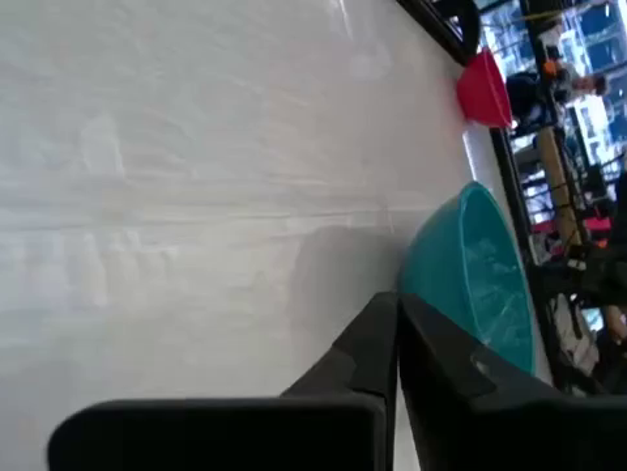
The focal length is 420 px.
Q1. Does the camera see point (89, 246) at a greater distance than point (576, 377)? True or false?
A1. false

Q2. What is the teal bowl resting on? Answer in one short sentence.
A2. The teal bowl is resting on a white tabletop.

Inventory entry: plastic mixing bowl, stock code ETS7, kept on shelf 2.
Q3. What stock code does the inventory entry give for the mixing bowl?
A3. ETS7

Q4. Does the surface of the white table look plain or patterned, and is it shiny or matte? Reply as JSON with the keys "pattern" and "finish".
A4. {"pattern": "plain", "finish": "shiny"}

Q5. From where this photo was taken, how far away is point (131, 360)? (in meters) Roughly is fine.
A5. Approximately 0.13 meters.

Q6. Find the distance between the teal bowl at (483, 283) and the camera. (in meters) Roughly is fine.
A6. 0.34 meters from the camera.

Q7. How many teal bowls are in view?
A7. Just one

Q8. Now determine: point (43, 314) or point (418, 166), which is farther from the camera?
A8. Probably point (418, 166).

